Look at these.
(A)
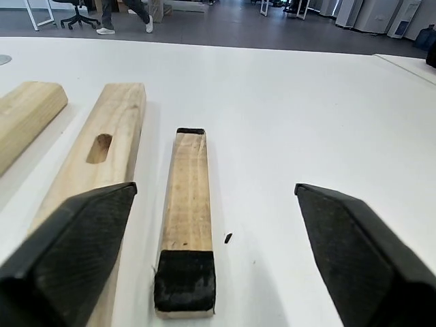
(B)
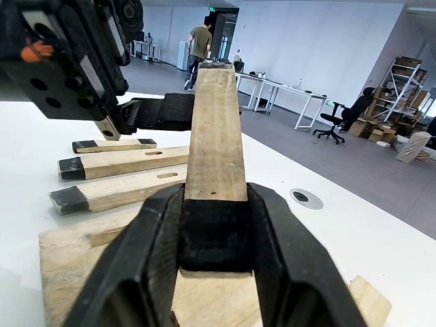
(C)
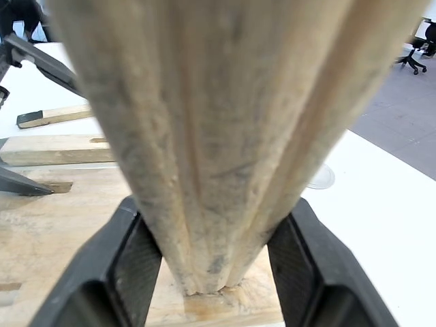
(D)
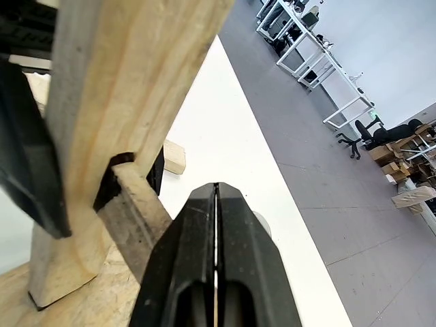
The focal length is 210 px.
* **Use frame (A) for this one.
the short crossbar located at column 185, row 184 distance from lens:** 0.13 m
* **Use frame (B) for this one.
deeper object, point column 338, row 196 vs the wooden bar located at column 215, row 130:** point column 338, row 196
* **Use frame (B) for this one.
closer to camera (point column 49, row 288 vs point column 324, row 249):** point column 324, row 249
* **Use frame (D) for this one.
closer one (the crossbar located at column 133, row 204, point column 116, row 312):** the crossbar located at column 133, row 204
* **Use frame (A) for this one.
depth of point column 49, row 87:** 0.18 m
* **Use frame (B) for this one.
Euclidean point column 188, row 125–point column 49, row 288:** 0.14 m
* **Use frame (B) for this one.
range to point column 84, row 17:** 0.10 m
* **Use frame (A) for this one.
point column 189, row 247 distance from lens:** 0.10 m
